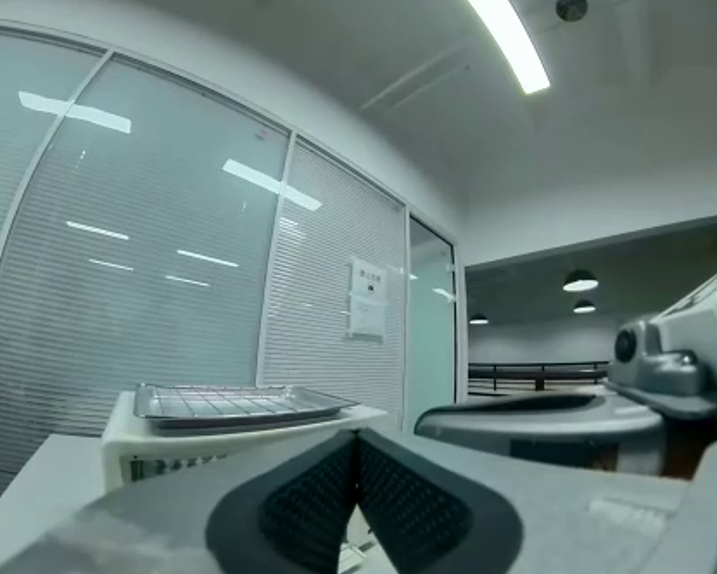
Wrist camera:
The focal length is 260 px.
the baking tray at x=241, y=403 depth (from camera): 42.4 centimetres.
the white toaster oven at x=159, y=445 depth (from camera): 19.5 centimetres.
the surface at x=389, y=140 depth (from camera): 206.4 centimetres.
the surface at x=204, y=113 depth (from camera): 101.8 centimetres.
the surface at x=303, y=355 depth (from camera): 119.3 centimetres.
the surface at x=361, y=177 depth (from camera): 171.1 centimetres.
